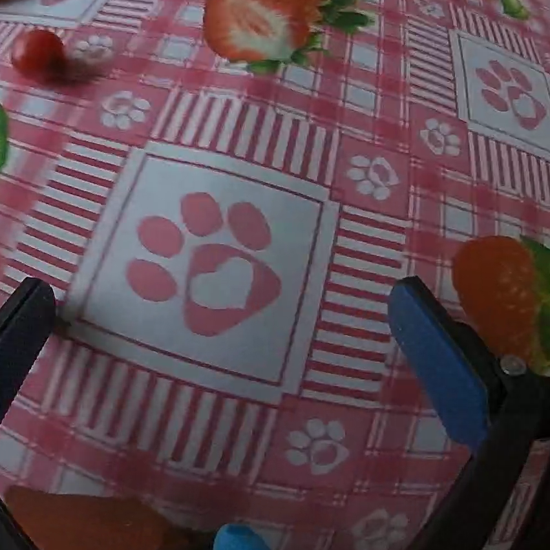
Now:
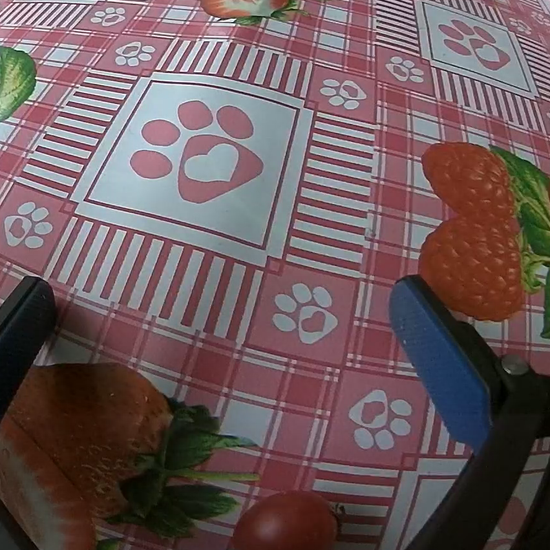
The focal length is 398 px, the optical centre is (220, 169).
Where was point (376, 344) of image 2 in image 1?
[384, 470]
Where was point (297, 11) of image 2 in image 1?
[320, 51]
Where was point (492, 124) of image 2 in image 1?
[524, 207]
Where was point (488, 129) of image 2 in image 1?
[521, 214]
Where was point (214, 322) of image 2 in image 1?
[226, 462]
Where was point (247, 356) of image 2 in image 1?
[259, 490]
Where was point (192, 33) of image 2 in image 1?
[195, 81]
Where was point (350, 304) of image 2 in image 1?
[364, 435]
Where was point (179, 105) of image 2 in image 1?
[182, 196]
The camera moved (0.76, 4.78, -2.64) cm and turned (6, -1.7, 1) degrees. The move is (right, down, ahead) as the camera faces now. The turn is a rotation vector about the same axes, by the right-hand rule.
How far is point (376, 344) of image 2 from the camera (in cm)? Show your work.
In image 1: (384, 470)
Lens distortion: too large to triangulate
Estimated depth: about 10.2 cm
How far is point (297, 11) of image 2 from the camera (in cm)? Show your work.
In image 1: (320, 51)
Lens distortion: too large to triangulate
Estimated depth: about 19.5 cm
